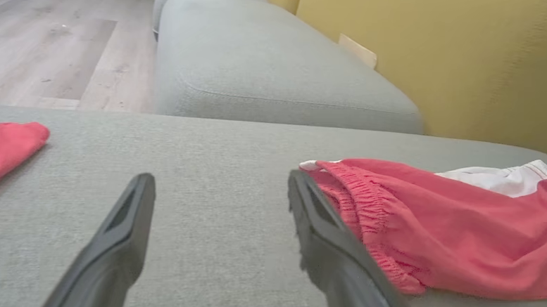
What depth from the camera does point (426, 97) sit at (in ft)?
2.80

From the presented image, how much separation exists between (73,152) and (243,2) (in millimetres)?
1242

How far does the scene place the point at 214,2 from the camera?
1232mm

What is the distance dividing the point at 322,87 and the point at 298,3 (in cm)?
112.8

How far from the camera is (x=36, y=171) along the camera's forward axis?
0.26 m

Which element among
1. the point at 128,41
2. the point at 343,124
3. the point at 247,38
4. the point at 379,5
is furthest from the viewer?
the point at 128,41

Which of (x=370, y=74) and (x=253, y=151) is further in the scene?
(x=370, y=74)

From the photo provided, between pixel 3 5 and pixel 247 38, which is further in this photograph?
pixel 3 5

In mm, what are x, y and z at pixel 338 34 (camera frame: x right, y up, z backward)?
(228, 422, -1262)

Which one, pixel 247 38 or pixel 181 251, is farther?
pixel 247 38

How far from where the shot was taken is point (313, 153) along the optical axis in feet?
1.33

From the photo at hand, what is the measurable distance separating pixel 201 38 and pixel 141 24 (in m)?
1.62

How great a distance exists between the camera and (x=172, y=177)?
0.30 meters

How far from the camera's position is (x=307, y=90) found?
0.70 metres

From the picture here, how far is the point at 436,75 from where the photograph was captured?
83.5cm

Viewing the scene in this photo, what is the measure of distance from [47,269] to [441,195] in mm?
311

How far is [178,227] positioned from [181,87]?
43.4cm

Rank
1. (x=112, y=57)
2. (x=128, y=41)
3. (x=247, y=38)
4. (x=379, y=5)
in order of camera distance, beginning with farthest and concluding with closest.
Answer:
(x=128, y=41) > (x=112, y=57) > (x=379, y=5) > (x=247, y=38)

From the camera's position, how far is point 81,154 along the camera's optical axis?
0.978ft

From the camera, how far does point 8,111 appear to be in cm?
35.4

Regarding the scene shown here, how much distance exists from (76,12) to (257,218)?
7.995 ft

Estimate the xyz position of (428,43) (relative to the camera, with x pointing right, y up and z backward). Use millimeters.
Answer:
(363, 261, -869)

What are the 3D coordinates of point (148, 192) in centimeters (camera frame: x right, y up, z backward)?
(-3.5, -1.1, -9.3)
